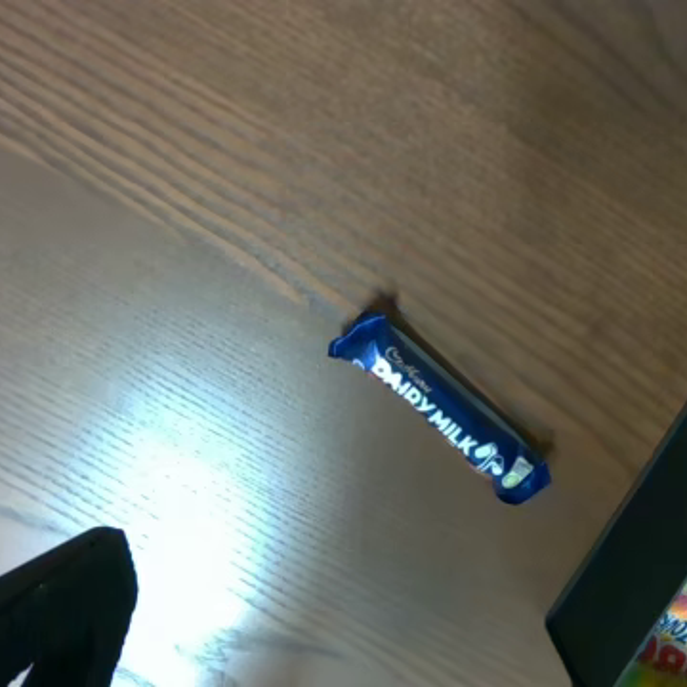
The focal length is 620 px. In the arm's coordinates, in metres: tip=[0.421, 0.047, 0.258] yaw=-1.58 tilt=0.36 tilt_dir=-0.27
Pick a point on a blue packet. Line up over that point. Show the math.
Blue packet: pixel (376, 346)
Where the gripper would land: (367, 359)
Error right in the picture ≈ 0.005 m
Error up in the picture ≈ 0.007 m
Picture right, in the arm's axes = (cos(yaw), sin(yaw)) = (cos(-1.58), sin(-1.58)) = (-0.009, -1.000)
Picture up, in the arm's axes = (-sin(yaw), cos(yaw)) = (1.000, -0.009)
Move = error right · picture right + error up · picture up = 0.005 · (-0.009, -1.000) + 0.007 · (1.000, -0.009) = (0.007, -0.005) m
Goal = tip + move = (0.421, 0.047) + (0.007, -0.005) = (0.428, 0.042) m
Distance to move = √(0.007² + (-0.005)²) = 0.009 m
Already lined up (within 0.02 m)? 0.009 < 0.02, so yes
